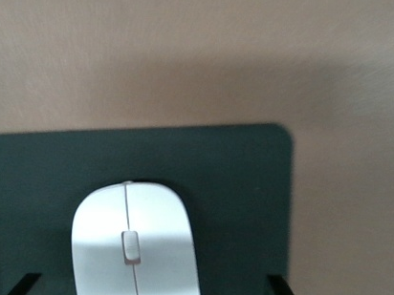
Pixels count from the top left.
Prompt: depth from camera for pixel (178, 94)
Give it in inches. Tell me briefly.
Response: Roughly 6.8 in.

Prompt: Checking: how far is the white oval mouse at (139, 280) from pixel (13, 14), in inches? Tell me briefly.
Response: I get 5.3 in.

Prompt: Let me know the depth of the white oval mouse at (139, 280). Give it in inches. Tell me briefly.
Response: 6.8 in from the camera.

